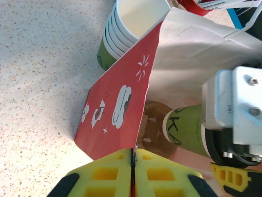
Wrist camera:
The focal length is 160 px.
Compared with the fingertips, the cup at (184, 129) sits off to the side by 6.9 centimetres right.
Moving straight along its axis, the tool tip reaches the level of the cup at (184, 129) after 10.6 centimetres.
